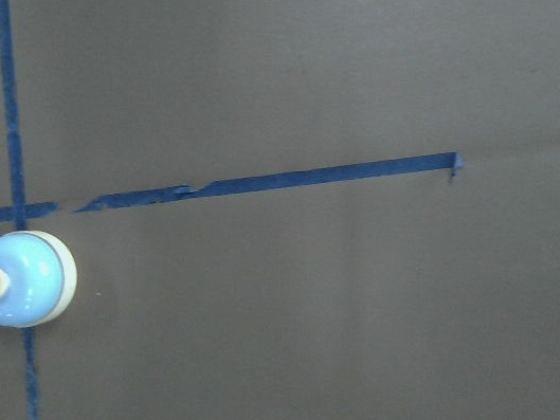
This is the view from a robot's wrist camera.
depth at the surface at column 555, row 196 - 12.5 inches
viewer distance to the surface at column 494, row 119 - 12.7 inches
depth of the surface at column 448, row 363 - 12.5 inches
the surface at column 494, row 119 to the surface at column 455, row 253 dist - 3.7 inches
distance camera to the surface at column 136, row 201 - 13.4 inches
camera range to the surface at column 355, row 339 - 12.7 inches
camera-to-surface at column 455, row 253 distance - 12.6 inches
